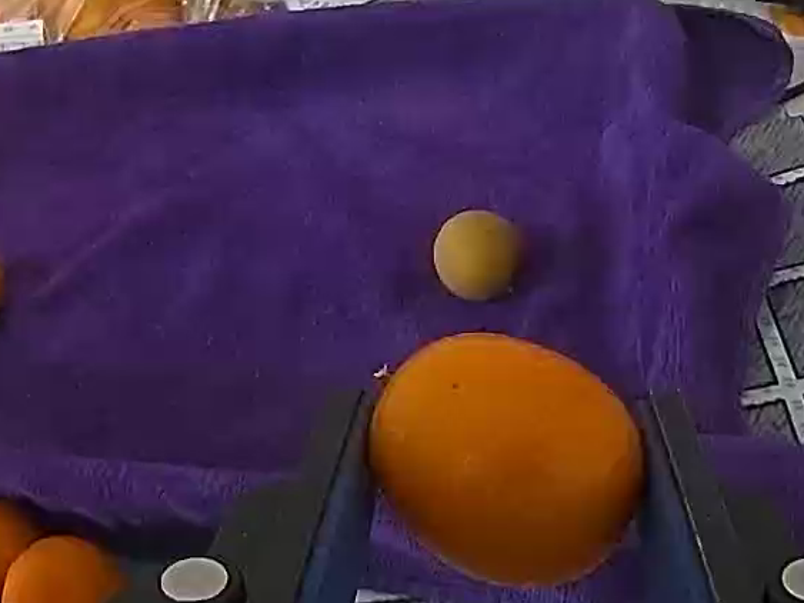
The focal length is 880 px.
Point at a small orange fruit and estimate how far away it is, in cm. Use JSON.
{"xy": [514, 465], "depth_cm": 10.1}
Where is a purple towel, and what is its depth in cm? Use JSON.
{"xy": [213, 213], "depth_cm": 31.2}
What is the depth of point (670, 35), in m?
0.309
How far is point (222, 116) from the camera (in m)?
0.354
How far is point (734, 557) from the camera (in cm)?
8.2
